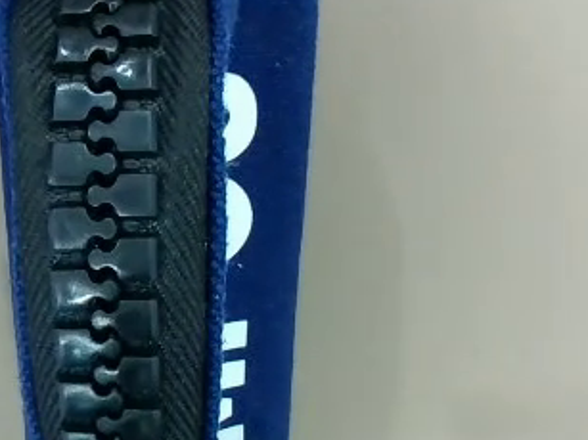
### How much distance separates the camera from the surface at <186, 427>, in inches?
About 3.5 inches.

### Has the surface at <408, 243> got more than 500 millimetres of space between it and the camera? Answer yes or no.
No.

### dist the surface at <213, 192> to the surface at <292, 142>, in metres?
About 0.078 metres.

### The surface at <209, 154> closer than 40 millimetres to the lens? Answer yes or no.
No.

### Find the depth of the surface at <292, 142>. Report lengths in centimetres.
About 16.3 centimetres.

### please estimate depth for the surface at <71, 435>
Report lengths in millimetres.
About 88 millimetres.

